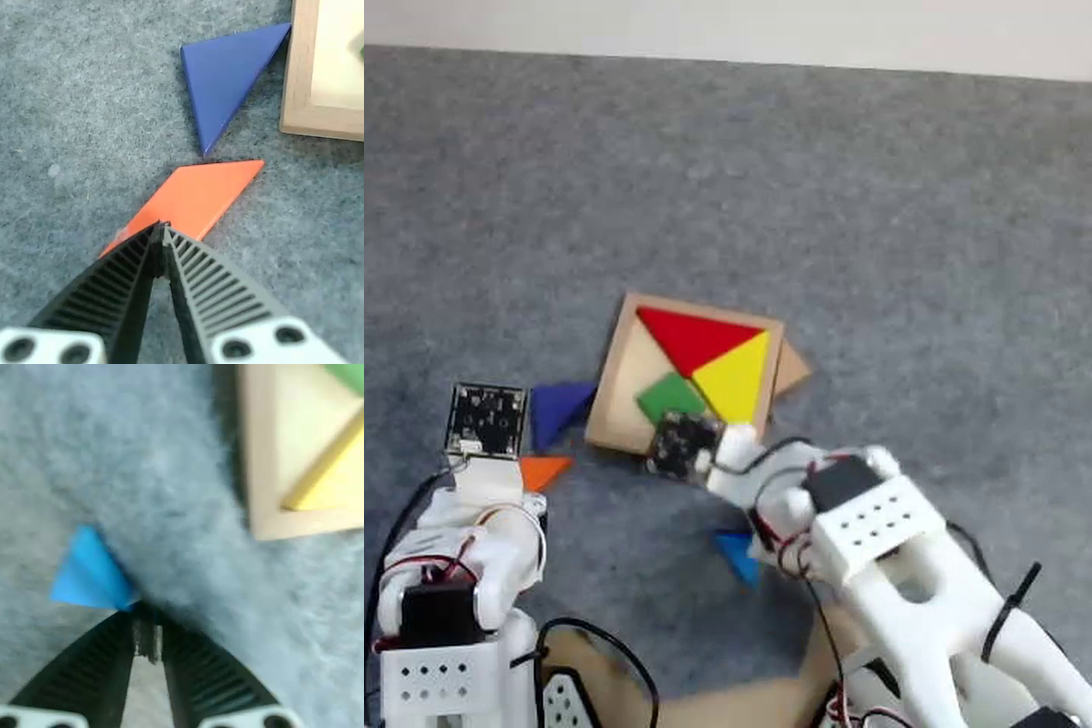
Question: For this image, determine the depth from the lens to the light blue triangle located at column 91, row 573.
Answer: Around 0.126 m.

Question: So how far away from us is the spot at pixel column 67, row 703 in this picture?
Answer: Roughly 0.079 m from the viewpoint.

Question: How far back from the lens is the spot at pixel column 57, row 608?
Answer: Its depth is about 0.131 m.

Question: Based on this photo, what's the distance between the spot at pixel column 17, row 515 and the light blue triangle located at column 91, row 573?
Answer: roughly 0.032 m

